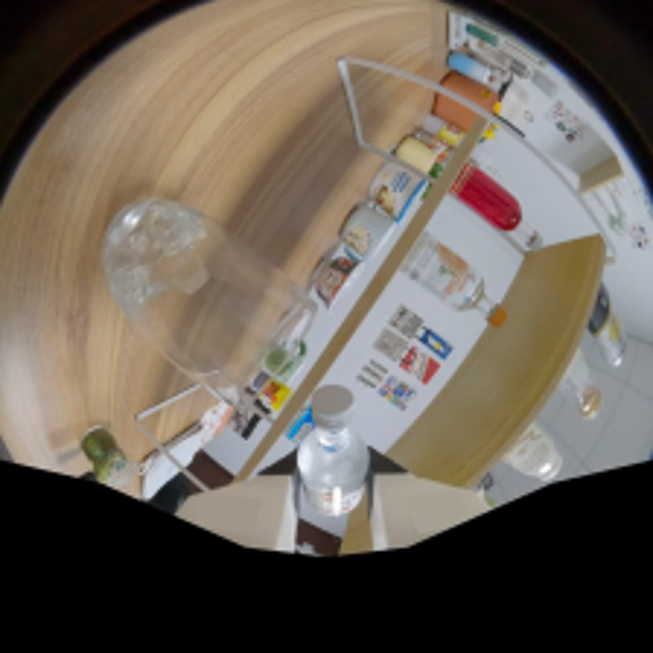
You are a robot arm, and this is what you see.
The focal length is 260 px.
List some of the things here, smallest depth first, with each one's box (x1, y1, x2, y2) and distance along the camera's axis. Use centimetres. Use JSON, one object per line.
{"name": "clear plastic container", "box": [102, 198, 318, 405], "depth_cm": 8.6}
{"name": "red bottle", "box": [449, 160, 542, 251], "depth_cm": 15.7}

